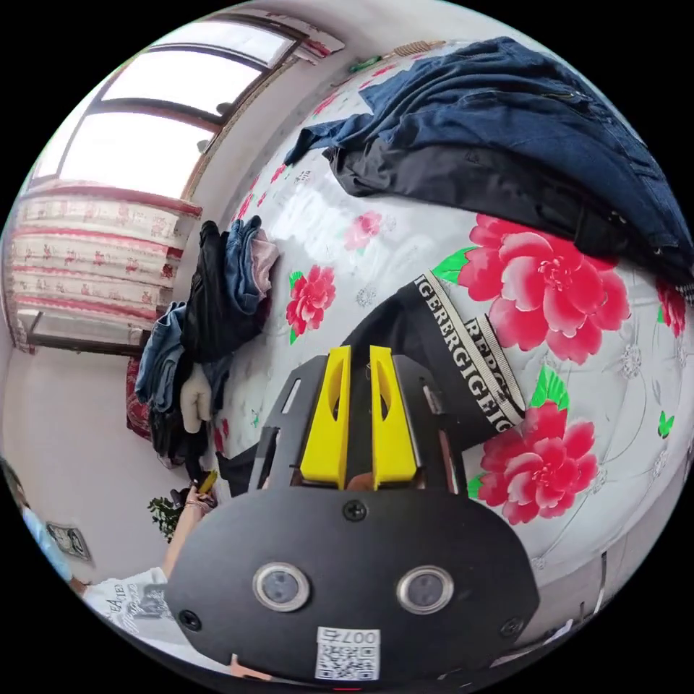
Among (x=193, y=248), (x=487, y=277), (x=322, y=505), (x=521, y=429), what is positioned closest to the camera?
(x=322, y=505)

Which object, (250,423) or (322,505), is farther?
(250,423)

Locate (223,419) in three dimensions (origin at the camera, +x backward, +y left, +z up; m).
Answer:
(-0.780, 0.557, -0.292)

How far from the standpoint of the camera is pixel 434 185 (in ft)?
0.761

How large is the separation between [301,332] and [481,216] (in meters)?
0.396

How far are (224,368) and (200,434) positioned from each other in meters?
0.612

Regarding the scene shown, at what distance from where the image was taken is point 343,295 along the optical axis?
14.33 inches

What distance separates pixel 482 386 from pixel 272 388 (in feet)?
1.495

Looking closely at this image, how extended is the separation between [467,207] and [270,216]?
76.4cm

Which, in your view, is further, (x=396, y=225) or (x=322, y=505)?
(x=396, y=225)

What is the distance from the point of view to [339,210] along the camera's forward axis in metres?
0.403

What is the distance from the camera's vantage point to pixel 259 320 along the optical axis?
1.768 ft

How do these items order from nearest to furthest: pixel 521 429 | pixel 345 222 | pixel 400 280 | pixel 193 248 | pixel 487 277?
pixel 521 429, pixel 487 277, pixel 400 280, pixel 345 222, pixel 193 248

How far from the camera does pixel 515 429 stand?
172mm

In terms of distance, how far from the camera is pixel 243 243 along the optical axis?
51.7 cm

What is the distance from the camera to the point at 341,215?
39.6 cm

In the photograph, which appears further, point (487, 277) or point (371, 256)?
point (371, 256)

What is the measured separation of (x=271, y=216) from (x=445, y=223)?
0.714m

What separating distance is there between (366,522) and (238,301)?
0.558 meters

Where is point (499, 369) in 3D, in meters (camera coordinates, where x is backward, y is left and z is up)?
(-0.182, -0.165, -0.016)

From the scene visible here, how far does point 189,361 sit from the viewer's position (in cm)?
65.4

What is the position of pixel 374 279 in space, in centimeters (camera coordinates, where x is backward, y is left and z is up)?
(-32.2, -4.5, 12.4)

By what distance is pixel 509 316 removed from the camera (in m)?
0.189
